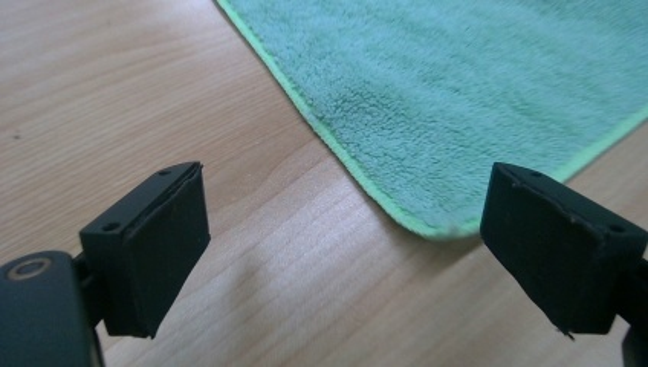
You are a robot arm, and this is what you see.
[request] Less than 30 cm from the camera: is that where the spot at pixel (x=3, y=149) is? Return a boolean.
[reply] true
[request] Camera distance of the spot at pixel (x=181, y=259) in cm? Number only.
[reply] 8.1
[request] What's the distance from my viewpoint to the spot at pixel (x=610, y=75) in cm? Number only.
[reply] 16.4
[request] What's the depth to the spot at pixel (x=178, y=184) in cm? Number only.
[reply] 8.2
[request] Determine the distance from the spot at pixel (x=447, y=214) to the spot at pixel (x=304, y=187). Report lengths in cm. Number only.
[reply] 5.9
[request] Tell me the distance between the camera and the spot at pixel (x=408, y=335). Report lengths in cm. Number only.
[reply] 11.3
